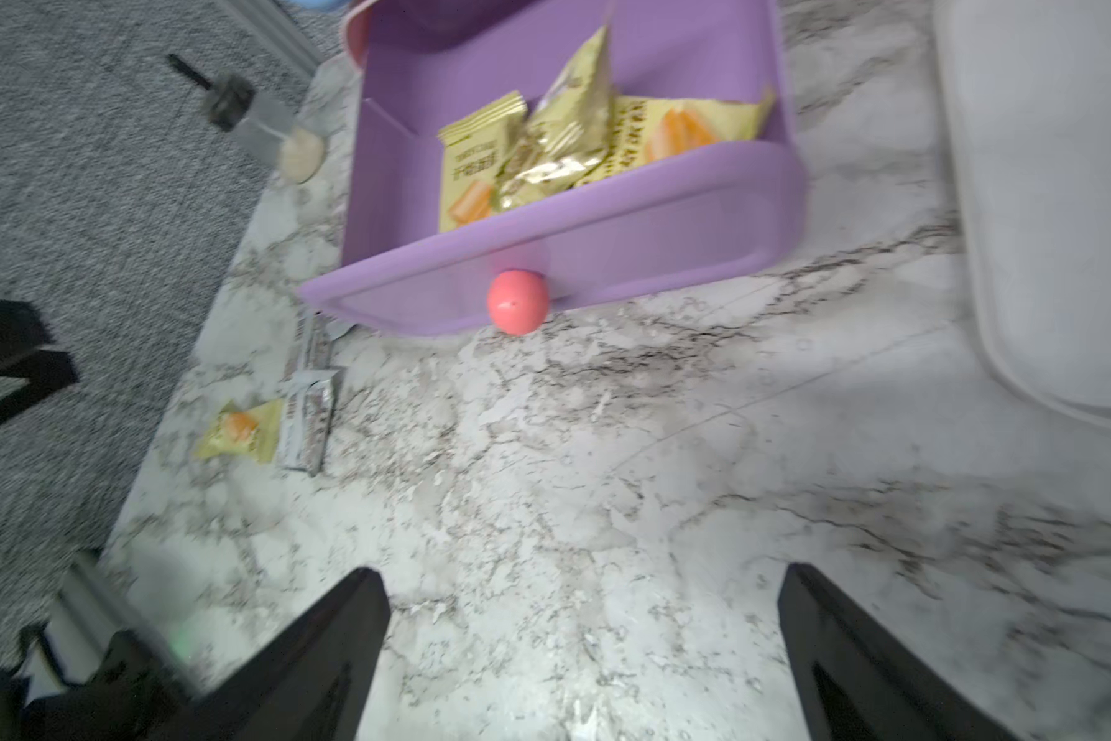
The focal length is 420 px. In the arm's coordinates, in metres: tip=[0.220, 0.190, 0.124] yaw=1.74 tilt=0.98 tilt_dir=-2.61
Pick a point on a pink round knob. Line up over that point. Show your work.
Pink round knob: pixel (520, 301)
Spot straight below the gripper: (704, 579)
Offset right in the picture ≈ -0.032 m
Offset up in the picture ≈ 0.087 m
Picture right, in the arm's axes = (cos(yaw), sin(yaw)) = (cos(1.74), sin(1.74)) = (-0.168, 0.986)
Picture up, in the arm's axes = (-sin(yaw), cos(yaw)) = (-0.986, -0.168)
Move = offset right × picture right + offset up × picture up = -0.032 × (-0.168, 0.986) + 0.087 × (-0.986, -0.168) = (-0.080, -0.046) m
Goal = tip + move = (0.220, 0.190) + (-0.080, -0.046) = (0.140, 0.144) m
Length of the move = √((-0.080)² + (-0.046)²) = 0.092 m
Lined up before moving (within 0.02 m)? 0.092 ≥ 0.02, so no
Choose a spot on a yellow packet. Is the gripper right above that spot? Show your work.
Yellow packet: pixel (479, 138)
Spot straight below the gripper: (704, 579)
Offset right in the picture ≈ -0.069 m
Offset up in the picture ≈ 0.191 m
Picture right, in the arm's axes = (cos(yaw), sin(yaw)) = (cos(1.74), sin(1.74)) = (-0.168, 0.986)
Picture up, in the arm's axes = (-sin(yaw), cos(yaw)) = (-0.986, -0.168)
Move = offset right × picture right + offset up × picture up = -0.069 × (-0.168, 0.986) + 0.191 × (-0.986, -0.168) = (-0.177, -0.100) m
Goal = tip + move = (0.220, 0.190) + (-0.177, -0.100) = (0.043, 0.090) m
Length of the move = √((-0.177)² + (-0.100)²) = 0.203 m
Lined up (within 0.02 m)? 0.203 ≥ 0.02, so no
